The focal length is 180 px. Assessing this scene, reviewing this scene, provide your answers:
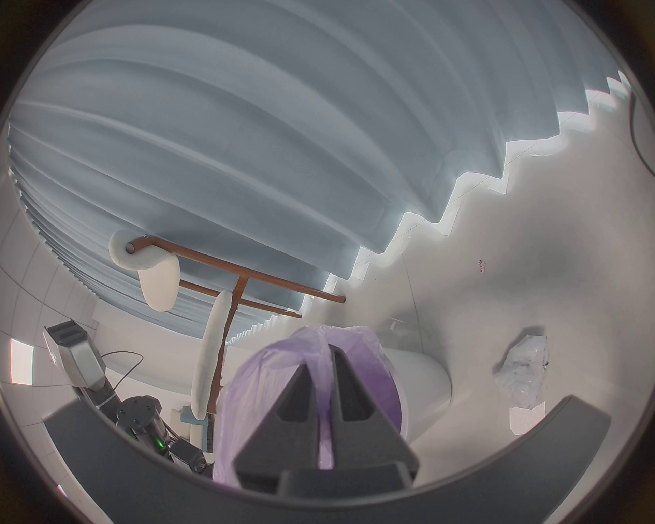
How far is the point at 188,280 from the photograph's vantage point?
0.643 metres

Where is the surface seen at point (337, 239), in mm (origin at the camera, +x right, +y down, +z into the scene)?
(35, -79, 618)

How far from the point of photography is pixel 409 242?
0.533 metres

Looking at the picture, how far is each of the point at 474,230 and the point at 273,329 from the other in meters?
1.229

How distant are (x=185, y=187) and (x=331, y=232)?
0.465 meters

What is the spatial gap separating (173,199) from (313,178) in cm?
38.2

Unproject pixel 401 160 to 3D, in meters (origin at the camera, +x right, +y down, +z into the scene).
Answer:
(0.168, -0.228, 0.348)

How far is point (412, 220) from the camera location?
1.797 ft

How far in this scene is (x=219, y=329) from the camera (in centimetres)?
37.4

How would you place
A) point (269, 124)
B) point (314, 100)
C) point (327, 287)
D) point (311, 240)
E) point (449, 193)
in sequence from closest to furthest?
point (314, 100) → point (269, 124) → point (449, 193) → point (311, 240) → point (327, 287)

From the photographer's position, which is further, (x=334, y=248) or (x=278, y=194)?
(x=334, y=248)

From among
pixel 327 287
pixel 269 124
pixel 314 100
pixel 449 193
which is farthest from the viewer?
pixel 327 287

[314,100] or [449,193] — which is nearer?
[314,100]

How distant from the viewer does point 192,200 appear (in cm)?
39.0

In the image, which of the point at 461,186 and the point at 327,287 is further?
the point at 327,287

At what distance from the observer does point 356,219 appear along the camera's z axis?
0.482 metres

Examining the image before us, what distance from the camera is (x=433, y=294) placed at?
40.9 cm

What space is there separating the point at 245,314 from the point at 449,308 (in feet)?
4.002

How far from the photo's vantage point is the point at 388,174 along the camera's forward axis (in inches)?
14.59

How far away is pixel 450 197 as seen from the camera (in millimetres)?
451

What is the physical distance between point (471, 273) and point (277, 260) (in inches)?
25.48

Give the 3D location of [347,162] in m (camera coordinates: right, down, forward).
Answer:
(0.049, -0.243, 0.397)

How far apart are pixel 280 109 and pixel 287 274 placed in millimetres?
589
